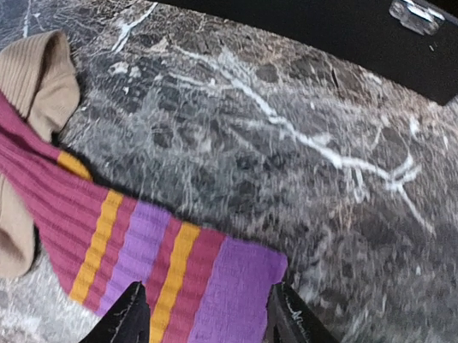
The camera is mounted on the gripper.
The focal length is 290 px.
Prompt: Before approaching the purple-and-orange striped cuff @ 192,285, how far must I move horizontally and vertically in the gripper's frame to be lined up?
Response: left by 0.010 m / down by 0.047 m

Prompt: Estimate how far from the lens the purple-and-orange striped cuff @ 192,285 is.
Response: 0.151 m

